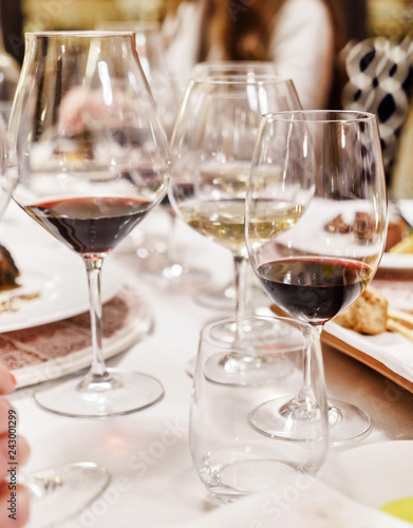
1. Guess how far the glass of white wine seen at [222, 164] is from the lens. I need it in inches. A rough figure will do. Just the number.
32
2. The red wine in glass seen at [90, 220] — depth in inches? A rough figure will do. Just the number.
27
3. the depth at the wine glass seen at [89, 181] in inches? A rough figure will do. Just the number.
28
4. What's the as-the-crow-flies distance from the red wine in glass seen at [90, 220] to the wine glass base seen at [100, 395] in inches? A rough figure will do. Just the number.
4
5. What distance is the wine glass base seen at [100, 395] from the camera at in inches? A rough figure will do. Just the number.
28
